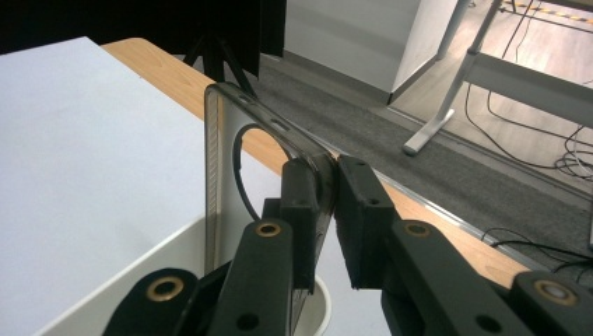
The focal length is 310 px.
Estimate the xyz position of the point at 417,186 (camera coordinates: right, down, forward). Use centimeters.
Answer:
(50.1, 8.0, 125.1)

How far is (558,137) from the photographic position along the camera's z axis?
1611mm

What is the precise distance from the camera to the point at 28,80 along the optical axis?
446mm

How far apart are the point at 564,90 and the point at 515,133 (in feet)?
1.326

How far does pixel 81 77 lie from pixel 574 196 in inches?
69.20

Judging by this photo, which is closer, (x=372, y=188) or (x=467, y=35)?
(x=372, y=188)

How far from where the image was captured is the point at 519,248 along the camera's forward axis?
108.1 cm

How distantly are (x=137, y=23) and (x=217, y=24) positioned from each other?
383 mm

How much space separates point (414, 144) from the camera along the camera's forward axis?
4.536ft

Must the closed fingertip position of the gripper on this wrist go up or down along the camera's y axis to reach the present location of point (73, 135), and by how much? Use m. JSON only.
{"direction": "up", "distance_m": 0.046}

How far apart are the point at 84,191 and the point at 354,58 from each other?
61.48 inches

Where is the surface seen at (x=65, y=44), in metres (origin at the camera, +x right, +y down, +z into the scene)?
(-0.408, -0.218, 0.533)

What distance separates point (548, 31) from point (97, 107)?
11.983 ft

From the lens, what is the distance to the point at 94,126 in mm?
385

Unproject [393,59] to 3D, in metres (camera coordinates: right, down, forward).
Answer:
(0.489, -0.540, 1.516)

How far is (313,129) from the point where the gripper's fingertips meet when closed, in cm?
136.5

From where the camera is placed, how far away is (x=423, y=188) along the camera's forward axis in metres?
1.249

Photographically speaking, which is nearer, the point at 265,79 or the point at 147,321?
the point at 147,321

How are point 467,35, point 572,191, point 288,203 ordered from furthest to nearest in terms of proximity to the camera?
point 467,35 → point 572,191 → point 288,203

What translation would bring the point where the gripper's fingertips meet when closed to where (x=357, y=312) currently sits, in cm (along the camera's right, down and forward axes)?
(4.1, 11.2, 13.4)

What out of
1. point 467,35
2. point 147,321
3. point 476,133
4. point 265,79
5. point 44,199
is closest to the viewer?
point 147,321

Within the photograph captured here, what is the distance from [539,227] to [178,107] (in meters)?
1.359

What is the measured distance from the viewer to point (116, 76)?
1.557 ft

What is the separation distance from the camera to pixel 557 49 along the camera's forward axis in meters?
2.433

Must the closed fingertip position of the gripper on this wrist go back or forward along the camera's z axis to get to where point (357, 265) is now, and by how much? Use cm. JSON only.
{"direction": "back", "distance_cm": 3.2}

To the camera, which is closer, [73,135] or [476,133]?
[73,135]

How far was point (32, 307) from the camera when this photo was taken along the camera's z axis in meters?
0.231
